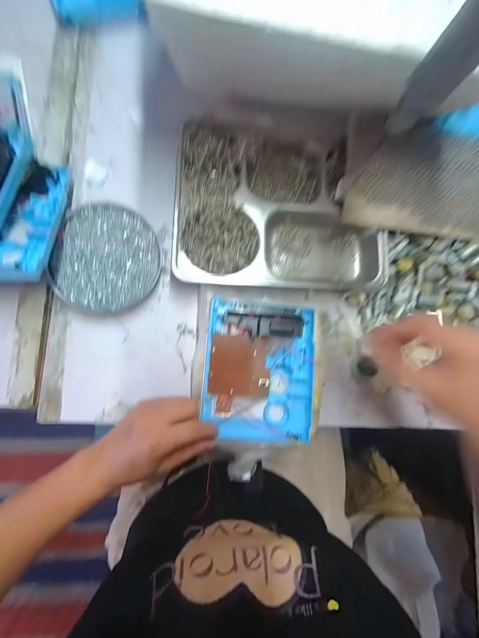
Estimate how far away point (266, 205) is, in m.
0.346
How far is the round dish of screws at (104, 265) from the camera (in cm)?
34.7
